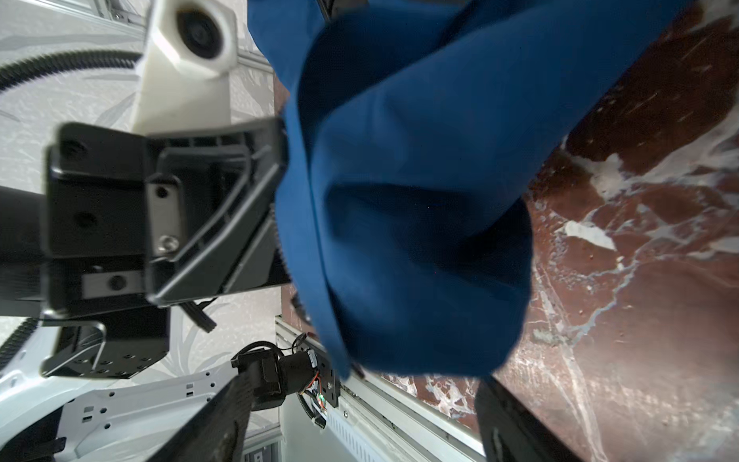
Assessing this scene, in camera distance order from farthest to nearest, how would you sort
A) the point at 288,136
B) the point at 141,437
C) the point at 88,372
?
the point at 141,437 → the point at 88,372 → the point at 288,136

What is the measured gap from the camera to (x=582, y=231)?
171 mm

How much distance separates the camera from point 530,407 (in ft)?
0.639

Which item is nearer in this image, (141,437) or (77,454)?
(77,454)

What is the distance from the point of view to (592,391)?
16.6 centimetres

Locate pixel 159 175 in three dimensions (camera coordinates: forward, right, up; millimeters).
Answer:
(105, -85, 21)

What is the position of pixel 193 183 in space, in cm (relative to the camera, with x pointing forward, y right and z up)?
(11.1, -7.5, 1.9)

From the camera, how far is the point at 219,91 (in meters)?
0.146

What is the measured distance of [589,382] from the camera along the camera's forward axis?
0.550 feet

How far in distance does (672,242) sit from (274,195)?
0.191 m

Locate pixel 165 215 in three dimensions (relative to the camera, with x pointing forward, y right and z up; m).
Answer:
(0.105, -0.083, 0.006)

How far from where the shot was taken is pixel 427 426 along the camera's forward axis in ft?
0.916

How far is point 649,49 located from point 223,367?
55.2 cm

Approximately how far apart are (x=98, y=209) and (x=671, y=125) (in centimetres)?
26.3

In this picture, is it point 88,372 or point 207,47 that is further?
point 88,372

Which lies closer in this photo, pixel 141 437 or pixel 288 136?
pixel 288 136

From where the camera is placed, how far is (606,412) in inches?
6.31

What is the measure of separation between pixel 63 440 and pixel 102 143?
36.2 centimetres

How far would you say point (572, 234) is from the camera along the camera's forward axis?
0.575 ft

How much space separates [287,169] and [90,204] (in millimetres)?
86

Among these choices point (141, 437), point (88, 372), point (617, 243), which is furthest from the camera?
point (141, 437)

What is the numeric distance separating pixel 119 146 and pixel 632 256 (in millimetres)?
253

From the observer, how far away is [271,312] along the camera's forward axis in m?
0.783
